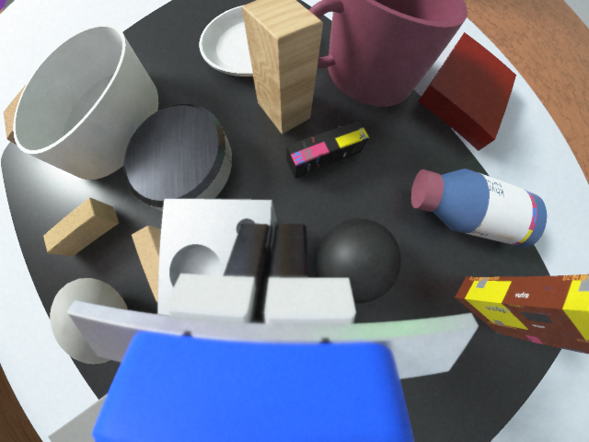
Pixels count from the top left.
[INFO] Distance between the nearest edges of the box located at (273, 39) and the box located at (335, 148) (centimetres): 2.4 cm
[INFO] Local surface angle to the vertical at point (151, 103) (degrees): 1 deg
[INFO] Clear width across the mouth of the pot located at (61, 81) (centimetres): 12.5 cm
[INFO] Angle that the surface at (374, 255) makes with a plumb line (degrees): 82 deg
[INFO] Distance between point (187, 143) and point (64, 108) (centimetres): 18.8 cm
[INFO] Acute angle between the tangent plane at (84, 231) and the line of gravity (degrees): 0 deg
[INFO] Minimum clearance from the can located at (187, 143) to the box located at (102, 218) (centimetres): 3.4 cm
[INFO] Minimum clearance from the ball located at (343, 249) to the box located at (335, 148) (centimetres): 4.8 cm
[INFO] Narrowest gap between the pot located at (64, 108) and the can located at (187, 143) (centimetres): 0.9 cm
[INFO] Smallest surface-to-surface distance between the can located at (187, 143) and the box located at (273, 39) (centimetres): 4.0 cm
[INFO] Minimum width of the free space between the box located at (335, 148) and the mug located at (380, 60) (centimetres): 3.7 cm
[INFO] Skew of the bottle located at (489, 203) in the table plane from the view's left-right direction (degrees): 11 deg
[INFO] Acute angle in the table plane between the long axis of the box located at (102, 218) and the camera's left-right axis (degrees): 30 deg
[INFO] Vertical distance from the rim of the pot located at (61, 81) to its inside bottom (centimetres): 7.2 cm
